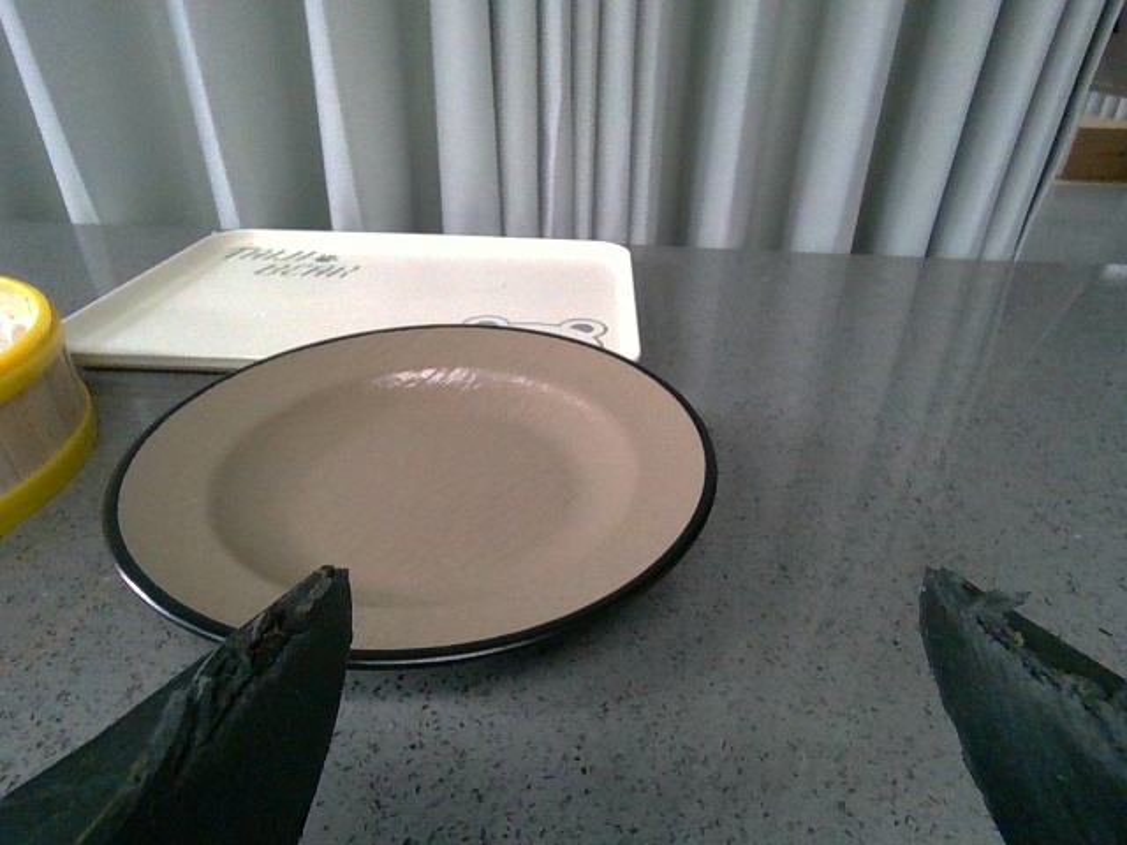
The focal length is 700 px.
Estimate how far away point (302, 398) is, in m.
0.32
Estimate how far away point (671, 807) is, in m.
0.20
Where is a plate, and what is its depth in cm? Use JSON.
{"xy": [499, 479], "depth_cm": 30.1}
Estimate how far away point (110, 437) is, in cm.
36.5
